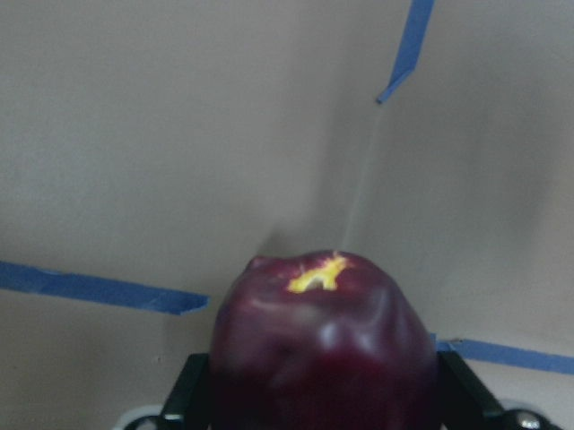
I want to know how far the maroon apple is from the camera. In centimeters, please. 14 centimetres
